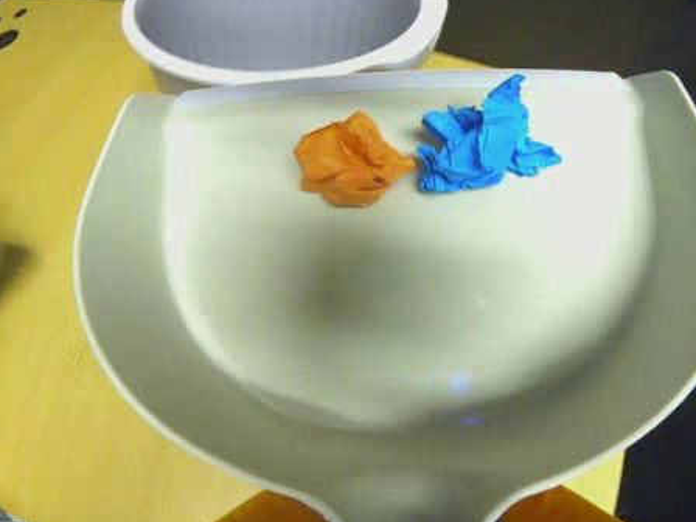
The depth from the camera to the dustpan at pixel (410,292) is 16.8cm.
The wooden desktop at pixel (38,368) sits 43.3cm from the camera.
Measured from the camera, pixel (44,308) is 46.0cm away.
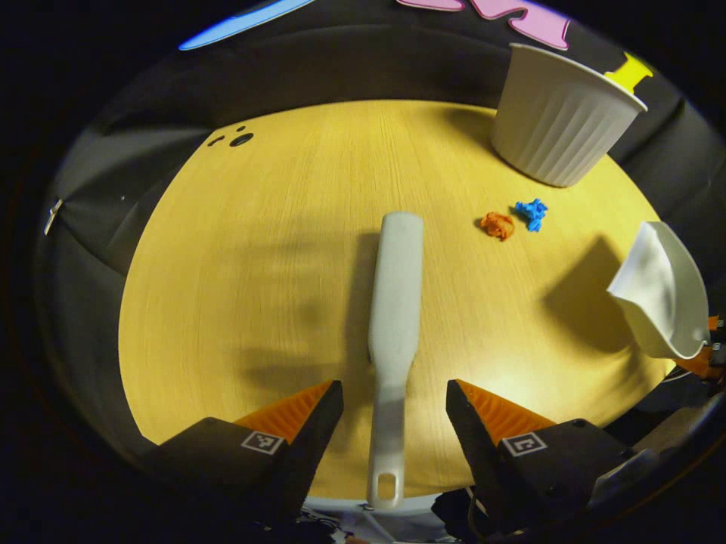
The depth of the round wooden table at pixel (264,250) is 25.9cm.
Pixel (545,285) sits 22.3cm from the camera.
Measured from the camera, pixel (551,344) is 19.2cm away.
